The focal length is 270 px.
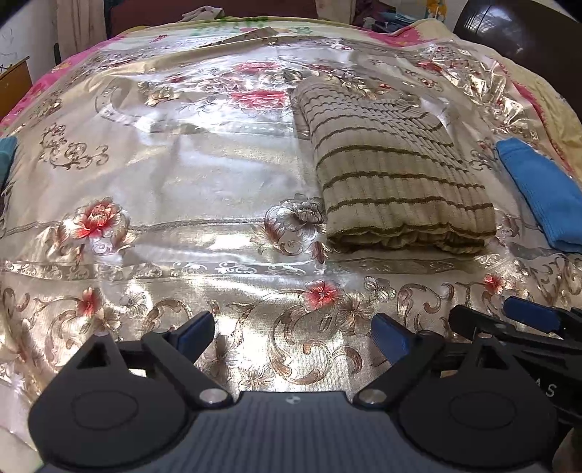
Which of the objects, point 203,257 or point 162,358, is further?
point 203,257

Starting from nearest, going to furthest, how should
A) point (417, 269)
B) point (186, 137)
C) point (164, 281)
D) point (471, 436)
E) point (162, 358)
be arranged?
1. point (471, 436)
2. point (162, 358)
3. point (164, 281)
4. point (417, 269)
5. point (186, 137)

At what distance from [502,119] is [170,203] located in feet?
2.552

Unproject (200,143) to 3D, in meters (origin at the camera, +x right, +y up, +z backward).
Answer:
(-0.098, 0.118, -0.265)

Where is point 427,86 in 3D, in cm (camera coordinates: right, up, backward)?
(31.4, 38.5, -48.3)

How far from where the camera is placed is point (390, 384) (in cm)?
6.3

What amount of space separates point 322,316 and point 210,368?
0.263 feet

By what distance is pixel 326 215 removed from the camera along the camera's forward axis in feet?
0.761

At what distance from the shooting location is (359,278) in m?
0.196

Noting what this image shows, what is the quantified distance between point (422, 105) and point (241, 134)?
0.330 meters

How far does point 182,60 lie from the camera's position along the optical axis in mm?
429

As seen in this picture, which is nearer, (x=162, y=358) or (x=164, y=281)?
(x=162, y=358)

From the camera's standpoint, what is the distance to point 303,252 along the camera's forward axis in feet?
0.682

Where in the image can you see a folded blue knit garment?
[542,196]

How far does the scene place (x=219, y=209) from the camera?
220 millimetres

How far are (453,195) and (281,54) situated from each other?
514 mm

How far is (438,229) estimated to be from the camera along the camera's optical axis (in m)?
0.215

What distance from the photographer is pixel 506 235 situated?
230 millimetres

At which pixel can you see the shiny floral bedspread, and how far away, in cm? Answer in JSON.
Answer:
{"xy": [182, 189], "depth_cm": 22.6}
